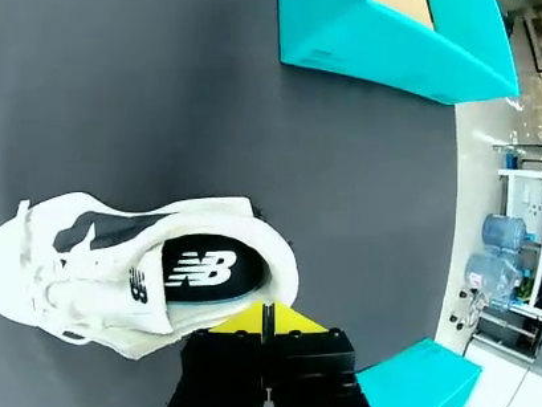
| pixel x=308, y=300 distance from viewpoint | 12 inches |
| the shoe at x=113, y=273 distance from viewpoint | 6 inches |
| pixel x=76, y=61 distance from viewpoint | 7 inches |
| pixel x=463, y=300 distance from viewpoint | 72 inches |
